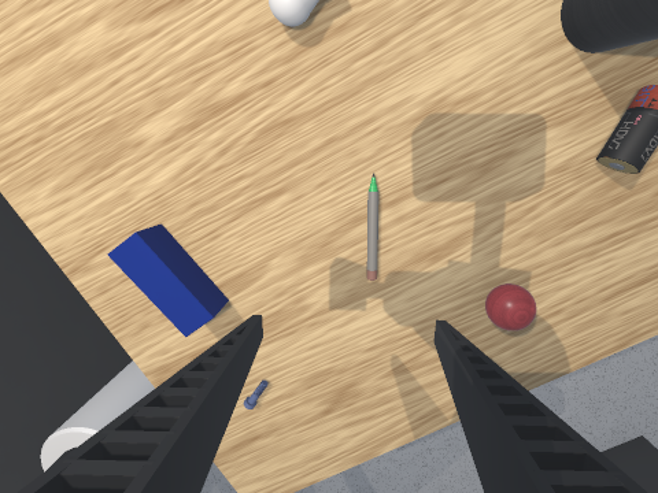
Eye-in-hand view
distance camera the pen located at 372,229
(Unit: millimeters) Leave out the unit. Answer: 290
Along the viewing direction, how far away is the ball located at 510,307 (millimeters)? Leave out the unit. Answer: 269
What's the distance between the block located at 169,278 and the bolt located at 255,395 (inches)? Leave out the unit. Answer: 6
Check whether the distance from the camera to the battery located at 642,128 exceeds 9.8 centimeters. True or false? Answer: true
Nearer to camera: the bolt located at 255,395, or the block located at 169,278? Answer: block
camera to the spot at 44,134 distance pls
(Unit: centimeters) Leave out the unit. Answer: 30
